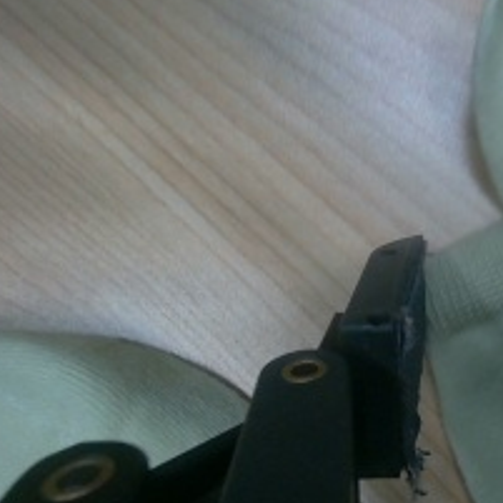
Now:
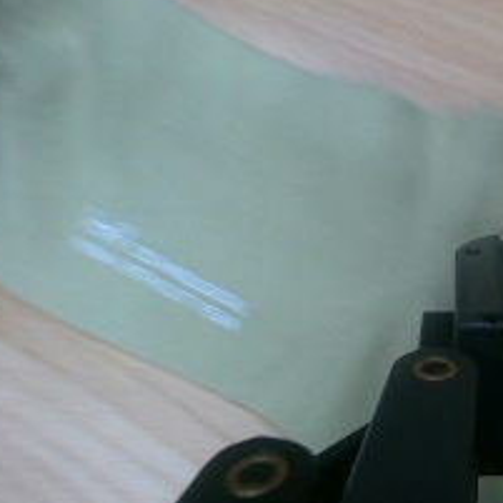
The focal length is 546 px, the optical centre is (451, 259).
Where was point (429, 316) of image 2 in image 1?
on the gripper
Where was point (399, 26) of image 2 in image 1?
out of view
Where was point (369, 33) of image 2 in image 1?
out of view
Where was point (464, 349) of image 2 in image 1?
on the gripper
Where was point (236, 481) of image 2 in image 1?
on the gripper
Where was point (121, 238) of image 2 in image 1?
out of view
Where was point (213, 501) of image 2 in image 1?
on the gripper
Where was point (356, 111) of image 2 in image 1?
out of view
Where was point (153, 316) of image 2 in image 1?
out of view
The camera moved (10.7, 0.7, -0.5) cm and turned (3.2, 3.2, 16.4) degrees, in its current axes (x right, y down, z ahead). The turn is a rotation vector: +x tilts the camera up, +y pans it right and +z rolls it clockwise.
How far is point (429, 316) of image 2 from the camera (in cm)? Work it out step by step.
Same point in image 1: it moves with the camera, so can't triangulate
Depth ~ 9.0 cm
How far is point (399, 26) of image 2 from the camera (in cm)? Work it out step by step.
Same point in image 1: out of view, so can't triangulate
Depth ~ 14.4 cm
